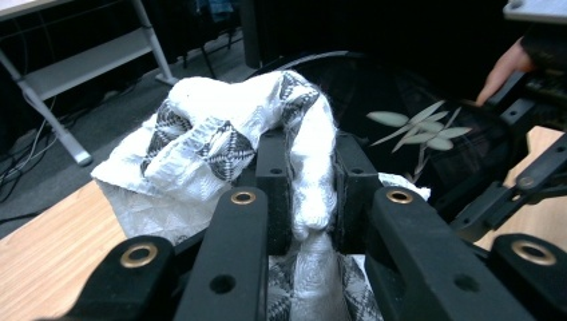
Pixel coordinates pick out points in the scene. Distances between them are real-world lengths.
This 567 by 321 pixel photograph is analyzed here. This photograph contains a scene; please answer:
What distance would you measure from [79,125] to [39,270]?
1808 millimetres

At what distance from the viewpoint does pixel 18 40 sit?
1.500 metres

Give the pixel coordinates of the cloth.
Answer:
(221,134)

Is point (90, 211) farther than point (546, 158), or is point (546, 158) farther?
point (90, 211)

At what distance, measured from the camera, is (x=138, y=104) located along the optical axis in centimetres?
190.9

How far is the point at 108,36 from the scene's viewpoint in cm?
177.8

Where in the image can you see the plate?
(416, 127)

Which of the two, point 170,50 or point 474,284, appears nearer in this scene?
point 474,284

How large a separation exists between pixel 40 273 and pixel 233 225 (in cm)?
40.4

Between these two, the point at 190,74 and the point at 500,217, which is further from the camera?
the point at 190,74

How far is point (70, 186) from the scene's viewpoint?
141.0cm

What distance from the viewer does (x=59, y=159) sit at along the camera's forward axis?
157.7 centimetres

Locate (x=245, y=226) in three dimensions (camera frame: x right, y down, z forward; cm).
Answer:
(-0.8, 1.4, 6.2)

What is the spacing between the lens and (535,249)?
58mm

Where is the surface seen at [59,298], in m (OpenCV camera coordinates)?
(-0.242, 0.149, 0.311)

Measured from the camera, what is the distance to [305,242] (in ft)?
0.277

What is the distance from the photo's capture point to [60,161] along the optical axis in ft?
5.126

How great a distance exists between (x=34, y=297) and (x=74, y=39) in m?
1.844

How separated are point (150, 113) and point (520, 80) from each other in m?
1.933
